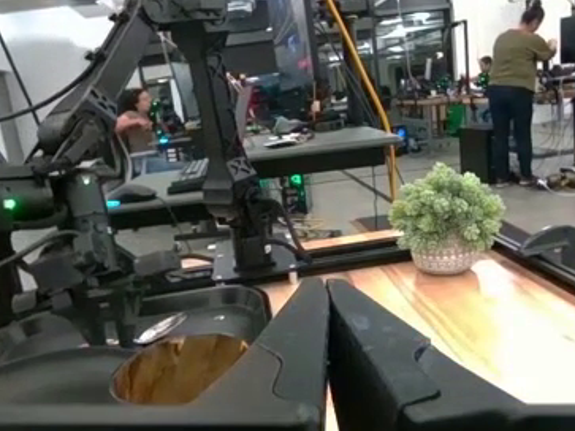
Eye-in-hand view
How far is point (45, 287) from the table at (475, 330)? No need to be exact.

455 mm or so.

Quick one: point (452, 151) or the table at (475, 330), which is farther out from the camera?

Point (452, 151) is deeper.

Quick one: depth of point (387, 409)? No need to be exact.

Point (387, 409) sits about 62 mm away.

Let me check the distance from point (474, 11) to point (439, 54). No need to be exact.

My estimate is 521 mm.

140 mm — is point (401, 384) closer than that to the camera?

Yes

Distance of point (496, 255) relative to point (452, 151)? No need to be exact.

4593 mm

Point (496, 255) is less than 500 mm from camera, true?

No

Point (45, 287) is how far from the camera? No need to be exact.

Depth: 541 mm.

